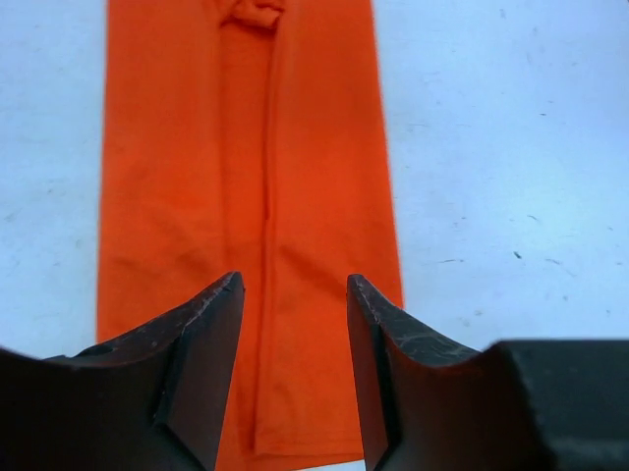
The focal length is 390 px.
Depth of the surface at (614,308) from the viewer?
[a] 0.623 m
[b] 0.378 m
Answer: b
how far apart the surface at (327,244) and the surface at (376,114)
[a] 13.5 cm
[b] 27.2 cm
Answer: a
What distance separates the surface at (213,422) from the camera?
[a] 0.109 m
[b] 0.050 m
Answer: a
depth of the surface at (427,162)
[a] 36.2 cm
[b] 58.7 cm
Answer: a
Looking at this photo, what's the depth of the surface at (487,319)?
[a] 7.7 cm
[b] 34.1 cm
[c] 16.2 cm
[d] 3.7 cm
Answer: b
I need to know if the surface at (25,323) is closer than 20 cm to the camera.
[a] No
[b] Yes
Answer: a
